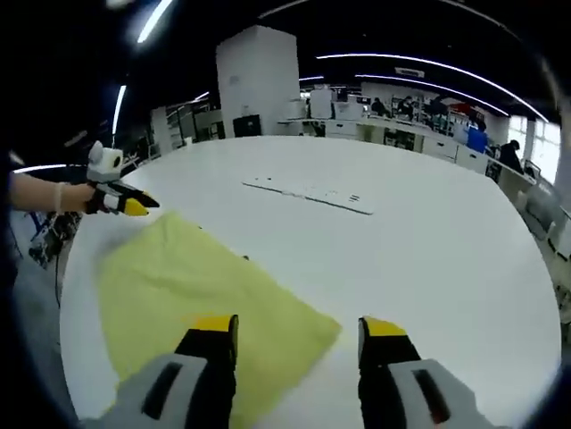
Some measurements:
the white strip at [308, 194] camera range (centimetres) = 34.0
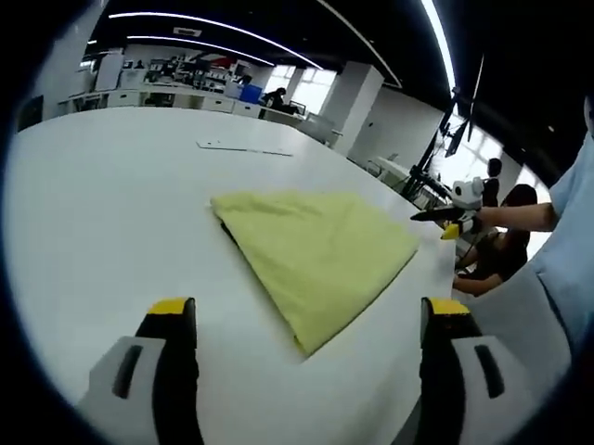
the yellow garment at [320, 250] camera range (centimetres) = 25.2
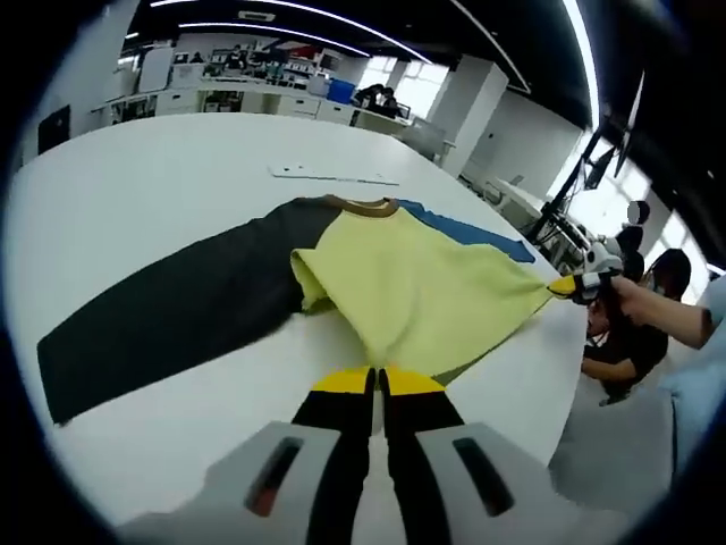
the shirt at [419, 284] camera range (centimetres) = 27.2
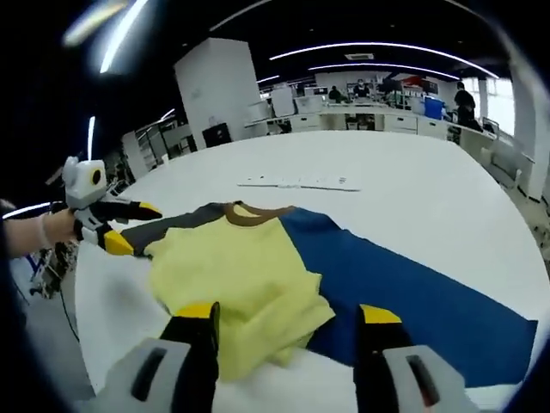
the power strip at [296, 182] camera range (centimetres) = 38.2
